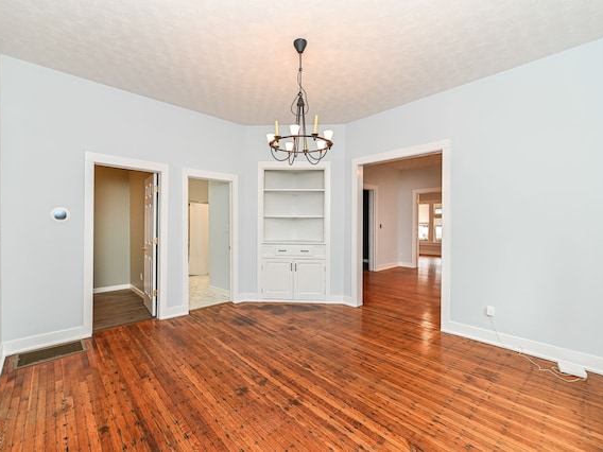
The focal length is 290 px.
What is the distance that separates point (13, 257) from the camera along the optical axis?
2782 millimetres

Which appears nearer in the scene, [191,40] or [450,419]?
[450,419]

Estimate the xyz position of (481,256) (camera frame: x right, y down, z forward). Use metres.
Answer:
(2.08, 0.35, 3.39)

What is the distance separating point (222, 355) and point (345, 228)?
107 inches

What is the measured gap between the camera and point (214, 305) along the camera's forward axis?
4539mm

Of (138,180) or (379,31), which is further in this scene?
(138,180)

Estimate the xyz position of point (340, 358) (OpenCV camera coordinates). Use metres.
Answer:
(0.38, 1.32, 2.87)

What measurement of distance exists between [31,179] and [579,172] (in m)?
5.44

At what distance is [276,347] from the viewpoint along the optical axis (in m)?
3.08

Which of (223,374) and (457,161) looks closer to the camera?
(223,374)

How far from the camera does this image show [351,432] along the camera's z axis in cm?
185

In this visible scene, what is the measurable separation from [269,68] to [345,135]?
6.51 feet

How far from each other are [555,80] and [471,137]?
0.83 m

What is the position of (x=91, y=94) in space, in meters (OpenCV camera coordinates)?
(-2.47, -1.54, 3.29)

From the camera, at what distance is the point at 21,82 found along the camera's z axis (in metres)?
2.84

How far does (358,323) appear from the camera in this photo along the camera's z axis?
12.7 feet

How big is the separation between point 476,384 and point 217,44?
3764 millimetres

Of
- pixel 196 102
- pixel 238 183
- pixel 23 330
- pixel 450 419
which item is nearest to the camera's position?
pixel 450 419

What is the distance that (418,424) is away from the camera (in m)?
1.95

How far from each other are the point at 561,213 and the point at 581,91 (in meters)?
1.15

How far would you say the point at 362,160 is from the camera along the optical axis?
4474 mm

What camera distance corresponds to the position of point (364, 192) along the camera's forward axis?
8540 mm

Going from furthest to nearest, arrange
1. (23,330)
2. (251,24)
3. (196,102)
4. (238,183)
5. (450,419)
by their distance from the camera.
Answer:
(238,183), (196,102), (23,330), (251,24), (450,419)
